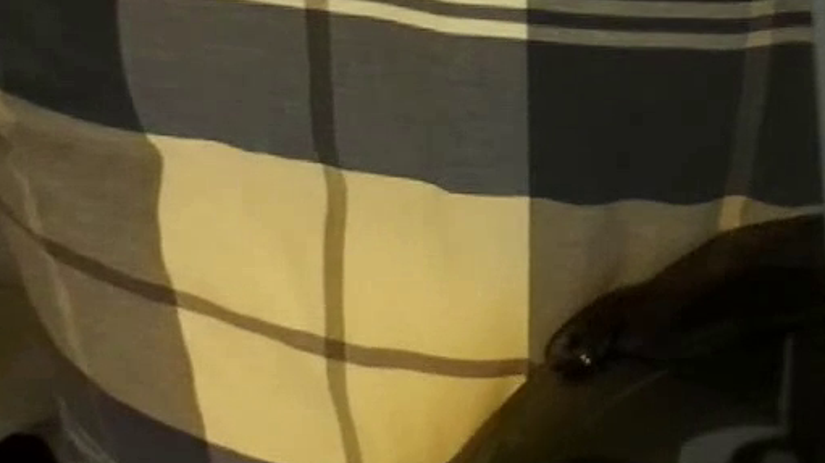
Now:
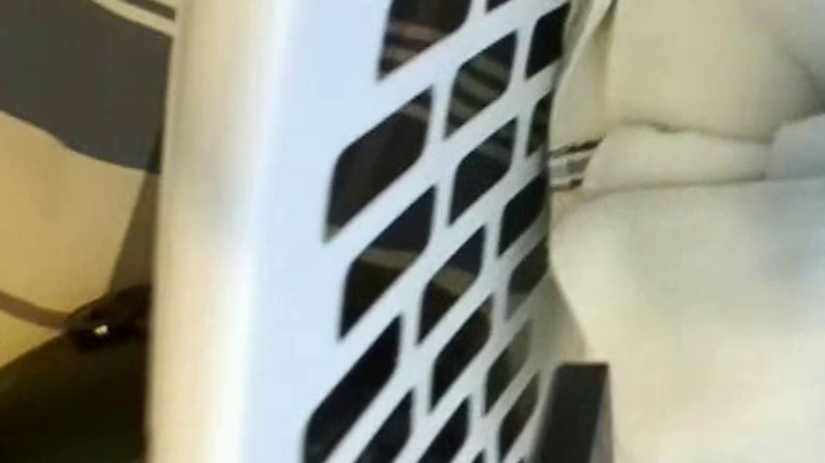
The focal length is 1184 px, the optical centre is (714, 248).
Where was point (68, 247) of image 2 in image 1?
[479, 295]
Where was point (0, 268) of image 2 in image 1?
[425, 332]
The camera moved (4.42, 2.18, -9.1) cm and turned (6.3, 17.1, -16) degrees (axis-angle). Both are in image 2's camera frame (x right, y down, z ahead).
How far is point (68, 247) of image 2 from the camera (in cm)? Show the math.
Same point in image 1: (479, 295)
Lens distortion: small
Corrected for the turn = (479, 295) rotated by (-6.3, -17.1, 16) degrees = (53, 310)
Parallax in y = 310 - 247 = 63 px
Pixels from centre = 310 - 248 = 62 px
Depth = (focal length * move down - pixels from centre * move ahead) / parallax = (1184 * 2.18 - 62 * (-9.1)) / 63 = (2581.12 - (-564.2)) / 63 = 3145.32 / 63 = 49.9 cm
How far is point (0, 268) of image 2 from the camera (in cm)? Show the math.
Same point in image 1: (425, 332)
Lens distortion: small
Corrected for the turn = (425, 332) rotated by (-6.3, -17.1, 16) degrees = (-28, 334)
Parallax in y = 334 - 268 = 66 px
Pixels from centre = 334 - 248 = 86 px
Depth = (focal length * move down - pixels from centre * move ahead) / parallax = (1184 * 2.18 - 86 * (-9.1)) / 66 = (2581.12 - (-782.6)) / 66 = 3363.72 / 66 = 51.0 cm
